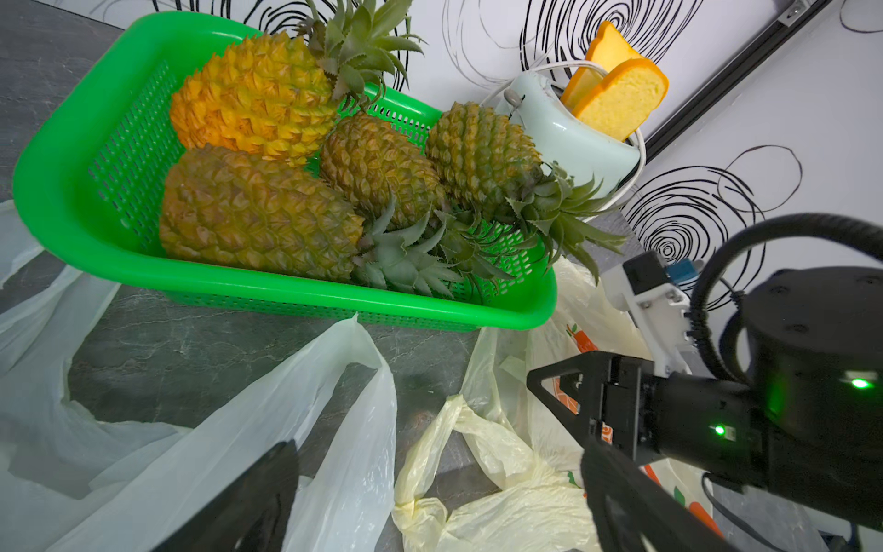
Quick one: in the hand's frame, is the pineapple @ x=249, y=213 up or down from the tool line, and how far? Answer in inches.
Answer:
In the gripper's own frame, the vertical correction needed to align with the pineapple @ x=249, y=213 is 1.3 inches up.
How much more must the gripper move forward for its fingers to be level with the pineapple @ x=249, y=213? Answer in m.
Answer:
Close to 0.130 metres.
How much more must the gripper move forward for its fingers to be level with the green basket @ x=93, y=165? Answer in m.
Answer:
Close to 0.129 metres.
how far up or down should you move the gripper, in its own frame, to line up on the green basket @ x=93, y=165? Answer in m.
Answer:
The gripper's vertical error to the green basket @ x=93, y=165, expressed in its own frame, is 0.062 metres up.
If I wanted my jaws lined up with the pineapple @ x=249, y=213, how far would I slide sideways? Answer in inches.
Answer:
Roughly 4.7 inches to the left for the pineapple @ x=249, y=213.
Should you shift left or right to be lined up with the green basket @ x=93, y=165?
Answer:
I'm going with left.
